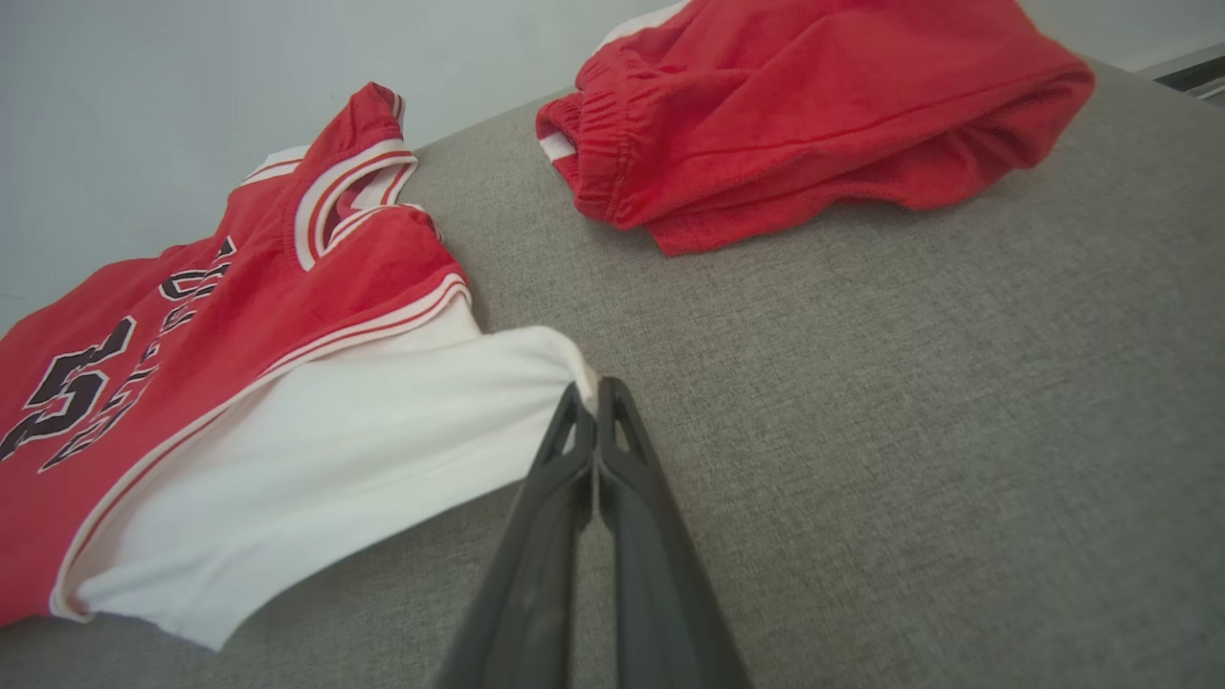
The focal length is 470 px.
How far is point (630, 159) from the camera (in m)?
0.151
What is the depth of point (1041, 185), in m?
0.148
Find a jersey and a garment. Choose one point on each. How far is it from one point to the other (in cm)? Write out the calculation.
Jersey: at (321, 274), depth ≈ 18.5 cm
Garment: at (754, 111), depth ≈ 14.4 cm
Difference in the image plane ≈ 16.5 cm
Depth difference = 18.5 - 14.4 = 4.1 cm
Straight-line distance = sqrt(difference in the image plane^2 + depth difference^2) = sqrt(16.5^2 + 4.1^2) = 17.0 cm
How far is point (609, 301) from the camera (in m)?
0.168
